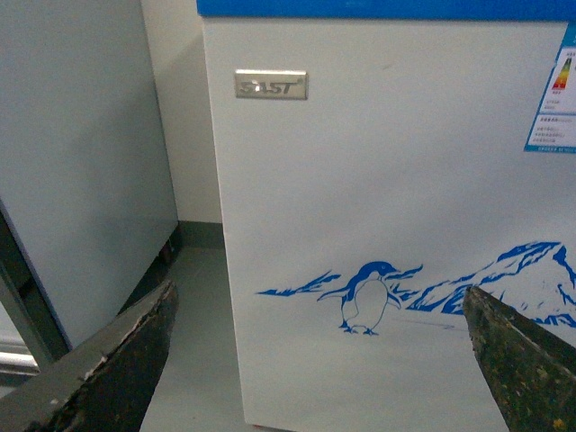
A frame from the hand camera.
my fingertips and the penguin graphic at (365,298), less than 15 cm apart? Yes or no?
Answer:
No.
